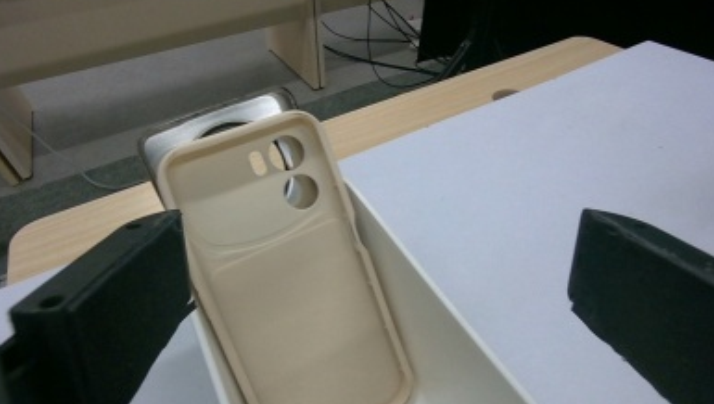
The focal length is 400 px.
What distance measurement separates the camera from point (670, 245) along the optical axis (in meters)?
0.073

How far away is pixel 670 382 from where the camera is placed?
72 millimetres

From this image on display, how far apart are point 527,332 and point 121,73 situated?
2.306 m

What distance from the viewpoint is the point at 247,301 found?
19.4cm

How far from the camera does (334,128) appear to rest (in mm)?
461

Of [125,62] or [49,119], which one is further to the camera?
[125,62]

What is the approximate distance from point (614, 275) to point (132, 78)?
7.552 ft

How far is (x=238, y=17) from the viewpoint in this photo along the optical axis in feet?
4.810

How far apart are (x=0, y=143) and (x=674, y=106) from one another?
178.0cm

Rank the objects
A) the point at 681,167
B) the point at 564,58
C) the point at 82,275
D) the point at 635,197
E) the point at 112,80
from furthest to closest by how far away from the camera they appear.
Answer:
the point at 112,80
the point at 564,58
the point at 681,167
the point at 635,197
the point at 82,275

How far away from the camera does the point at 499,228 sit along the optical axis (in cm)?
32.3

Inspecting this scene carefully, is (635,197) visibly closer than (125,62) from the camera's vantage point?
Yes

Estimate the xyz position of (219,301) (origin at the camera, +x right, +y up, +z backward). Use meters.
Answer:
(-0.065, -0.047, -0.189)

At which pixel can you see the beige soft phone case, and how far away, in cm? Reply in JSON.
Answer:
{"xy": [292, 271], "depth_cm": 20.2}

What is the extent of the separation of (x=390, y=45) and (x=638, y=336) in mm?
2203

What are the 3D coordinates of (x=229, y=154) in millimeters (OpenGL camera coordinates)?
(-61, 23, -190)

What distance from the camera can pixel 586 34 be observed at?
45.47 inches

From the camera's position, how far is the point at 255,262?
19.6 cm
